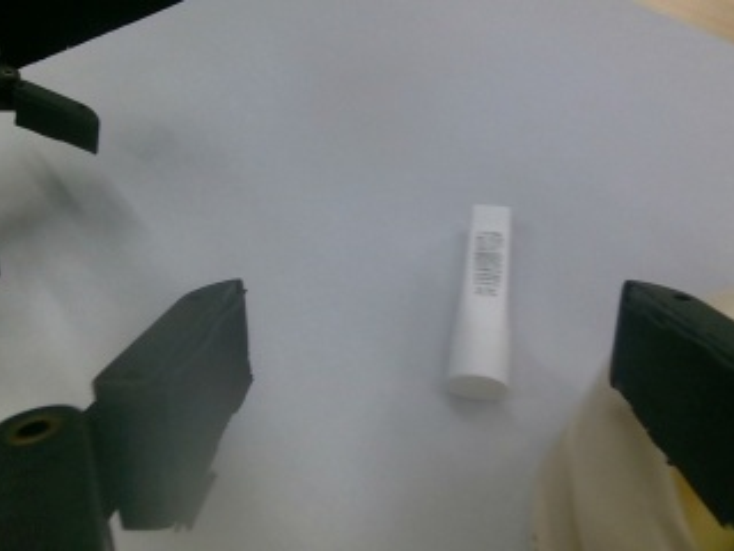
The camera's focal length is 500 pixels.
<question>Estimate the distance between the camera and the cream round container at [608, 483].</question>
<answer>10 centimetres.</answer>
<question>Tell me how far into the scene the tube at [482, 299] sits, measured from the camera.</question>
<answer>20 centimetres.</answer>
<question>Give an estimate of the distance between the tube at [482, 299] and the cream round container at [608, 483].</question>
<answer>11 centimetres.</answer>
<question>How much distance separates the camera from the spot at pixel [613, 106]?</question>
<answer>29 centimetres.</answer>
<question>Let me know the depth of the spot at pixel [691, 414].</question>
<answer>7 centimetres.</answer>
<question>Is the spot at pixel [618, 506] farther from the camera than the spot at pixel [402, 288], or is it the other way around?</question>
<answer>The spot at pixel [402, 288].</answer>
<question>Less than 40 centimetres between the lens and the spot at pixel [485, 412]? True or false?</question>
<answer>True.</answer>
